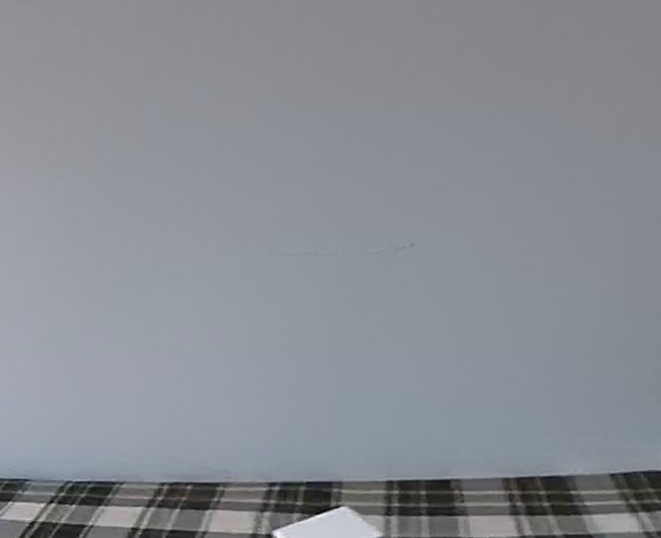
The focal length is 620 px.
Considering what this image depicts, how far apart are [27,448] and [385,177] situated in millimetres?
285

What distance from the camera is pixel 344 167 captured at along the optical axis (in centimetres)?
32.5

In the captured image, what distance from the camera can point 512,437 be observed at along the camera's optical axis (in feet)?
1.10

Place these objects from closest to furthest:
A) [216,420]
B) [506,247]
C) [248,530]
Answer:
[248,530]
[506,247]
[216,420]

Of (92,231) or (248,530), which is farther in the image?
(92,231)

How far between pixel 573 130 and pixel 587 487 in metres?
0.20

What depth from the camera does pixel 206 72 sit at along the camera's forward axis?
322 millimetres

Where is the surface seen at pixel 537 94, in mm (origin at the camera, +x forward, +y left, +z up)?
(309, -108, 98)

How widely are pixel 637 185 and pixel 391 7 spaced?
6.37 inches

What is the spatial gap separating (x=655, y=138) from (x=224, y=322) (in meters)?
0.26

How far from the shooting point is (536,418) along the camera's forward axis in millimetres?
335

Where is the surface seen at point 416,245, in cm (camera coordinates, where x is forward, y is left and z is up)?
(32.8, -4.5, 1.3)

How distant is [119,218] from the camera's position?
0.34 meters

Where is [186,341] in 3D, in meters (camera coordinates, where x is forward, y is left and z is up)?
(0.345, 0.082, -0.039)

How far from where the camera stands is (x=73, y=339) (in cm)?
35.1

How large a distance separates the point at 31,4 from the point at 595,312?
0.38 metres

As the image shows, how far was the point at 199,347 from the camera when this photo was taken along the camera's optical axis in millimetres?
345

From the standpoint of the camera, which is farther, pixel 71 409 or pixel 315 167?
pixel 71 409

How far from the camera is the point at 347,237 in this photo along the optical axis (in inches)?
13.00

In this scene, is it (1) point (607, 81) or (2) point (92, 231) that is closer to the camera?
(1) point (607, 81)

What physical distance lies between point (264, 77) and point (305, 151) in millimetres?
47

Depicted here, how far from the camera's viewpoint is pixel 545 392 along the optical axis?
33.2cm

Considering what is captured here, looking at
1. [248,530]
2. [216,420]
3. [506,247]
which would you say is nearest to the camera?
[248,530]
